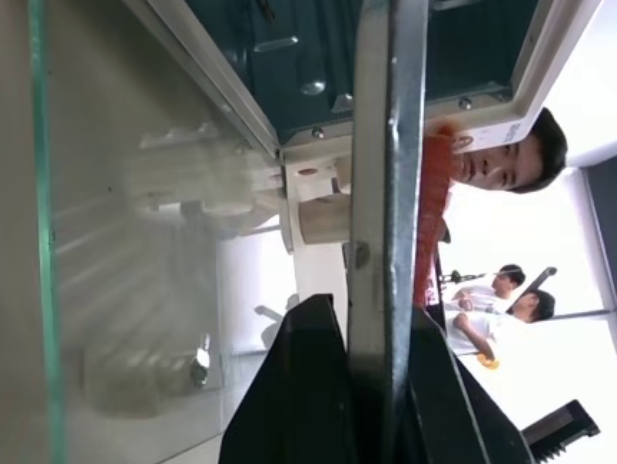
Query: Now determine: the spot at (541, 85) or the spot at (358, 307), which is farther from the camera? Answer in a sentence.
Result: The spot at (541, 85) is the more distant one.
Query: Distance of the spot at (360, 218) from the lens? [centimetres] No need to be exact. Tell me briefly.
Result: 6cm, roughly.
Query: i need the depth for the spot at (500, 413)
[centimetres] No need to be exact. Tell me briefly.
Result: Close to 7cm.
